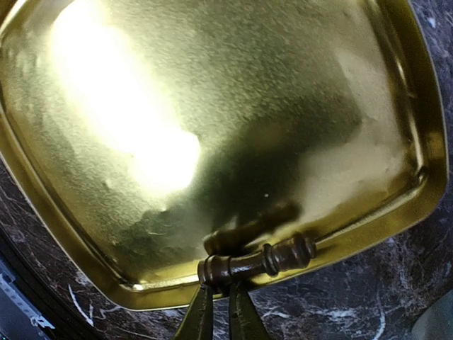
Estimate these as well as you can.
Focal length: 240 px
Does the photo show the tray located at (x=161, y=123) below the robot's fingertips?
No.
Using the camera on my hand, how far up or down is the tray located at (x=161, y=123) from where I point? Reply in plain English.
The tool-frame vertical offset from the gripper line to the tray comes out to 0.066 m up.
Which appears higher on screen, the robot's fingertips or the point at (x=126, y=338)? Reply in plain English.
In the image, the robot's fingertips appear higher than the point at (x=126, y=338).
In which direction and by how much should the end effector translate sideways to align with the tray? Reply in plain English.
The left/right displacement of the tray relative to the tool tip is 0.022 m left.
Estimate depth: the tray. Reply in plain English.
The camera is separated from the tray by 0.085 m.
